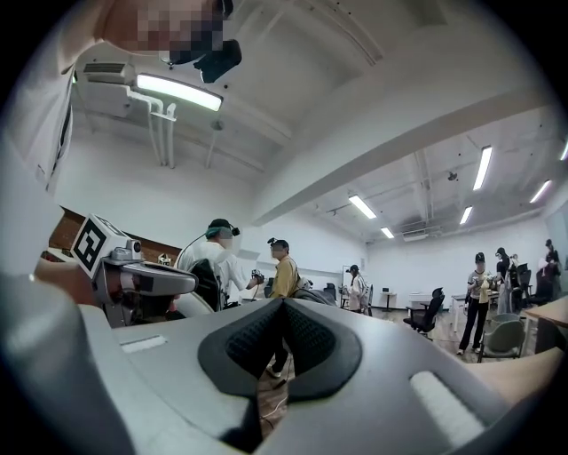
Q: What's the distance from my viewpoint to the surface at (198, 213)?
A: The estimated depth of the surface at (198, 213) from the camera is 2.26 metres.
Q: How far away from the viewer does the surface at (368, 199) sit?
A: In camera coordinates, the surface at (368, 199) has a depth of 3.37 metres.
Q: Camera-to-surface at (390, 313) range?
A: The camera is separated from the surface at (390, 313) by 3.57 metres.
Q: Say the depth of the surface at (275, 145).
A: The distance from the camera to the surface at (275, 145) is 2.20 metres.
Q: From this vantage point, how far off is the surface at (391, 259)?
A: The depth of the surface at (391, 259) is 4.61 metres.
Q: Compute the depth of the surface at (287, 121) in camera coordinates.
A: The surface at (287, 121) appears at a camera distance of 1.81 metres.
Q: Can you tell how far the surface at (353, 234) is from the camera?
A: The depth of the surface at (353, 234) is 5.20 metres.
